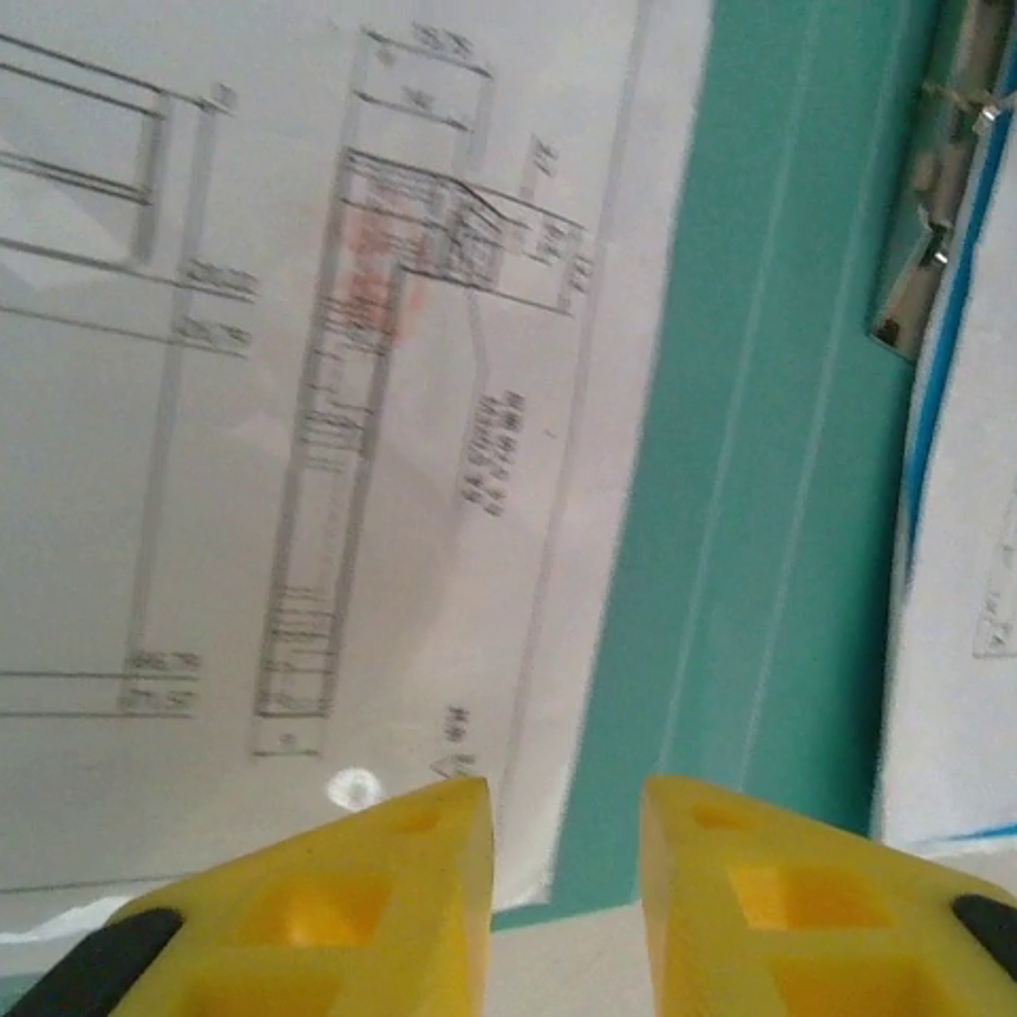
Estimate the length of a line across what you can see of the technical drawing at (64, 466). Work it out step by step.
True size: about 7.3 cm
Opposite edges: (64, 54), (64, 715)
Apparent size = 715 - 54 = 661 px
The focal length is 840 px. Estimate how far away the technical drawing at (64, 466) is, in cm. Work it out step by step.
Distance from the camera = focal length * true size / apparent size = 840 * 7.3 / 661 = 9.3 cm
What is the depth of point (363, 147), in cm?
10.2
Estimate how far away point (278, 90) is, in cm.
9.6
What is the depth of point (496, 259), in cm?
11.2
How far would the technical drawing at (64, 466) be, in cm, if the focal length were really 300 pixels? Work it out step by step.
Distance from the camera = focal length * true size / apparent size = 300 * 7.3 / 661 = 3.3 cm
